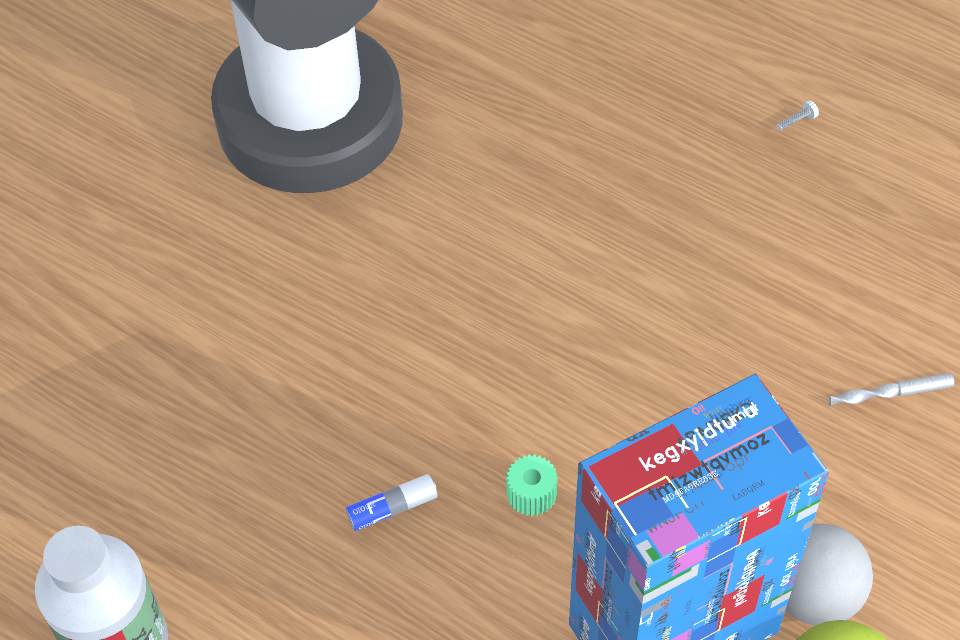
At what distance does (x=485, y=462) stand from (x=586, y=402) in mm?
70

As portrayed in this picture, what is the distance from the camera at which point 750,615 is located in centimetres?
89.1

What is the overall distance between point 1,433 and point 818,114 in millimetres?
540

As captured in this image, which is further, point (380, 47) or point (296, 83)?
point (380, 47)

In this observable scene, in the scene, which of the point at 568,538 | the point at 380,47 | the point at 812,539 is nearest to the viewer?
the point at 812,539

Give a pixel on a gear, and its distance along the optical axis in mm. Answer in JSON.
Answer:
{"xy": [531, 485], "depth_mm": 968}

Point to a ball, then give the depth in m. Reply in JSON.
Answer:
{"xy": [830, 577], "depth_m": 0.903}

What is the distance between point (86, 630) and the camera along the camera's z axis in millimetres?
867

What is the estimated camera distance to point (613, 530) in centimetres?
78.5

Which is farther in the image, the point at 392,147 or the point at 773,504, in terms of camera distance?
the point at 392,147

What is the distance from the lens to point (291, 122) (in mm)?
1082

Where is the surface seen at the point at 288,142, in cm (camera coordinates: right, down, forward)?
(-11.8, -10.9, 108.2)

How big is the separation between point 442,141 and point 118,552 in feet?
1.221

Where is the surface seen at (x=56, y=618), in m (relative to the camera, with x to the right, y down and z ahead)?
(-0.208, 0.147, 0.867)

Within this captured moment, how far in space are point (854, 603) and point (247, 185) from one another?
45.6 cm

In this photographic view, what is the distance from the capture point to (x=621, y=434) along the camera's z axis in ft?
3.307

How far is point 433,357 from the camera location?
1.038m

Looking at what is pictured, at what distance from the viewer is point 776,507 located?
786 millimetres

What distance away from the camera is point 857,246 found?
3.527 feet
